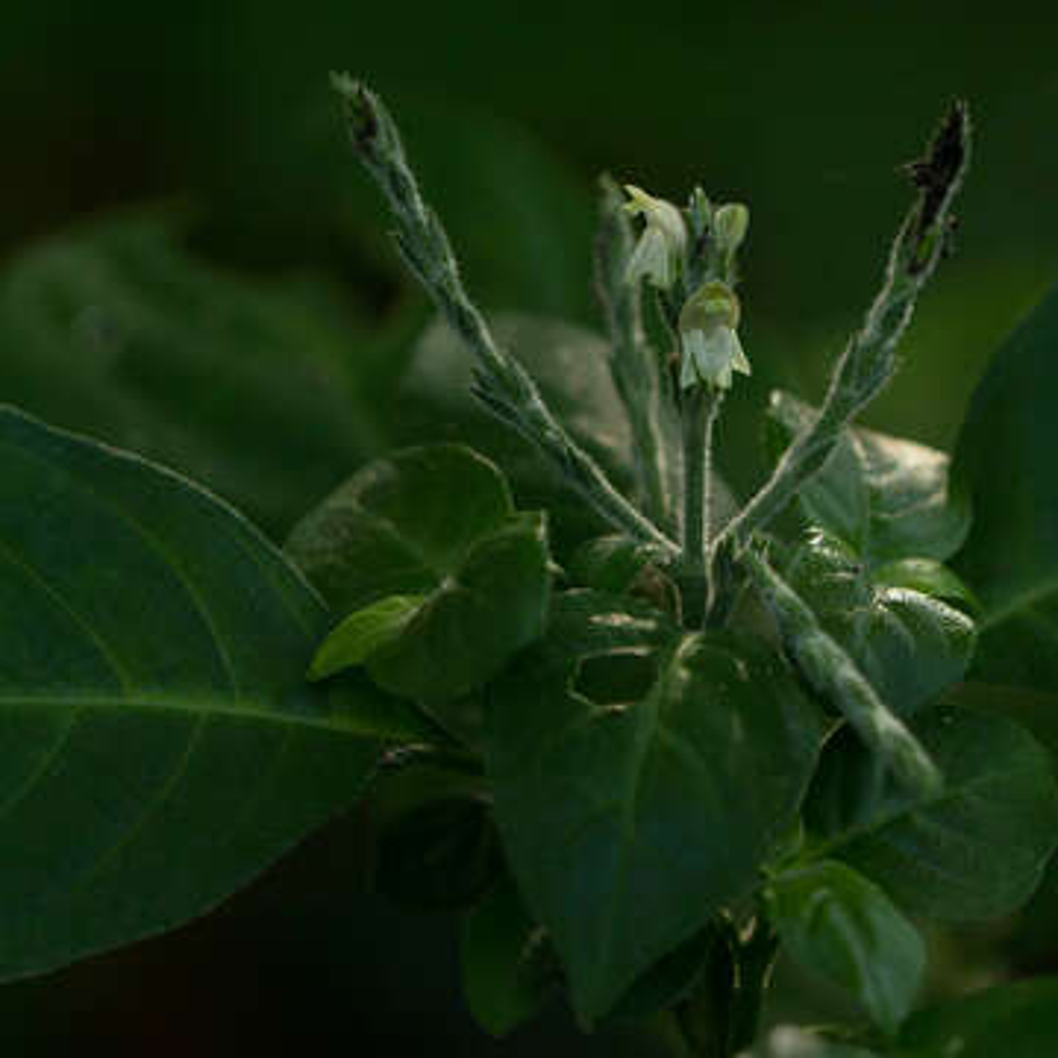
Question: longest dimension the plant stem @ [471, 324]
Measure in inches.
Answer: It measures roughly 2.3 inches.

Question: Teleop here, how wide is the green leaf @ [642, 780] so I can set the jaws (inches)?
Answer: Just about 1.2 inches.

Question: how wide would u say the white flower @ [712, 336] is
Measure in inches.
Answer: It's about 0.2 inches across.

